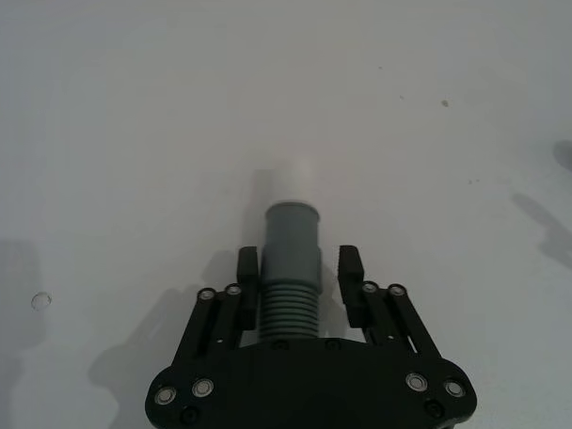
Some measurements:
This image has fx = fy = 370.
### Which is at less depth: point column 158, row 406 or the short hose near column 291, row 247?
point column 158, row 406

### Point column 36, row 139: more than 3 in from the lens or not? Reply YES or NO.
YES

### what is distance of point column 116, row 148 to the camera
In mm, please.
190

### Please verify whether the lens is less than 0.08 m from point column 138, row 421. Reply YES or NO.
NO

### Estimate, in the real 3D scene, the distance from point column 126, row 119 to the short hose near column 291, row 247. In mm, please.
115

